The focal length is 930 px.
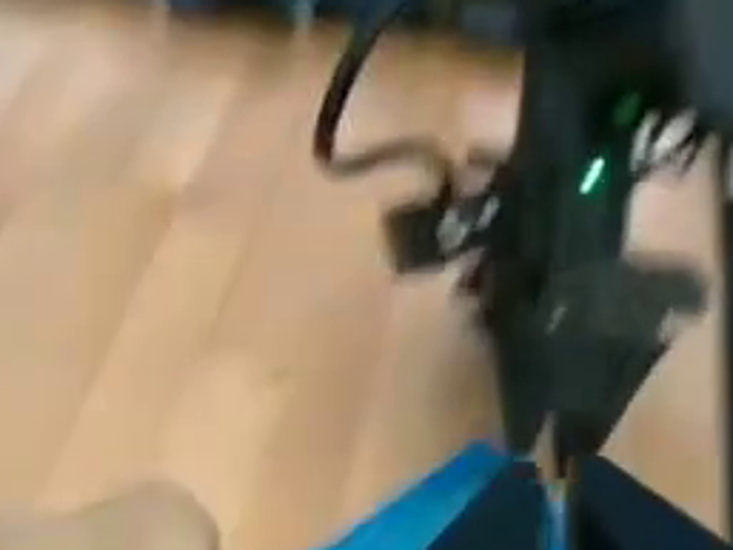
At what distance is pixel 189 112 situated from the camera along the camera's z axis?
63.1 centimetres

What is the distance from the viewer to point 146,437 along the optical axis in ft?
1.541

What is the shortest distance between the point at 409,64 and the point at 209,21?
151mm

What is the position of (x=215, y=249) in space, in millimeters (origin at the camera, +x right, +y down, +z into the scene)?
(-87, -14, 552)

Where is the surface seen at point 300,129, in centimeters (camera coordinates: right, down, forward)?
(-4.1, -9.4, 62.1)

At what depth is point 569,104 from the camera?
0.377m

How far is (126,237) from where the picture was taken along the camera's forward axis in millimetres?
558

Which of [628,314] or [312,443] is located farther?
[312,443]

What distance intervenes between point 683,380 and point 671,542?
0.438 m

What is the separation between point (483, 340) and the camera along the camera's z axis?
0.508 metres

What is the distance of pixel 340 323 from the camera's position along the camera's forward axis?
51.7cm

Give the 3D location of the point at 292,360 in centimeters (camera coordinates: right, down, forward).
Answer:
(-3.8, 4.7, 49.9)

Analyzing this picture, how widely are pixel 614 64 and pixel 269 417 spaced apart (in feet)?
0.797

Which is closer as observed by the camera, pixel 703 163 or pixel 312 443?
pixel 312 443

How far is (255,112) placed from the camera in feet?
2.072

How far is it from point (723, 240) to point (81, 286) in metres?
0.382

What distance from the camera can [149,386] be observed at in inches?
19.31

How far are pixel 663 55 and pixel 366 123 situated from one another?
1.009 feet

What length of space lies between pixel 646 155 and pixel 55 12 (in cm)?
47.6

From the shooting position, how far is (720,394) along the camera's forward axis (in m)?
0.483

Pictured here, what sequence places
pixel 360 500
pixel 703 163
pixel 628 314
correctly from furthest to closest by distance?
pixel 703 163
pixel 360 500
pixel 628 314

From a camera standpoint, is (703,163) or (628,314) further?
(703,163)

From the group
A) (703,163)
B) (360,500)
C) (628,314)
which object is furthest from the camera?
(703,163)
